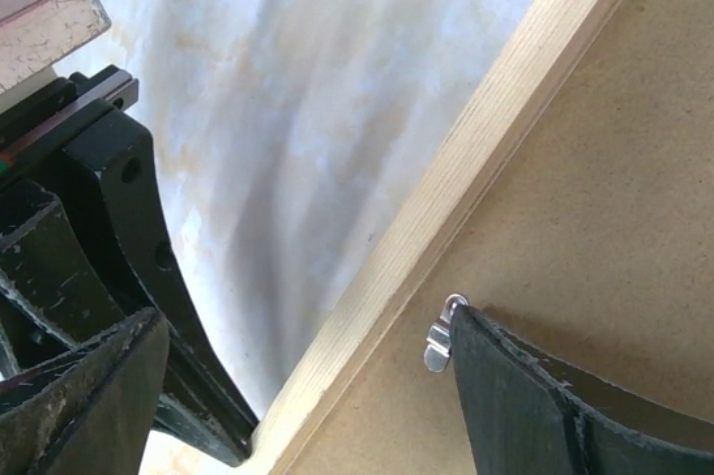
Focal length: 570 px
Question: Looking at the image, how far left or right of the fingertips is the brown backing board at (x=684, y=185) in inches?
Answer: 3.3 inches to the right.

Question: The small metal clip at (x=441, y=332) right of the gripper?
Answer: Yes.

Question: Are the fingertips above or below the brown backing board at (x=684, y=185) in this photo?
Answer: Below.

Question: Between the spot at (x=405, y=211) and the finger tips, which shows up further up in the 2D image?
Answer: The spot at (x=405, y=211).

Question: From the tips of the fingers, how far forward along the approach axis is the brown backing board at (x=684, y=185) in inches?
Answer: Roughly 0.4 inches.

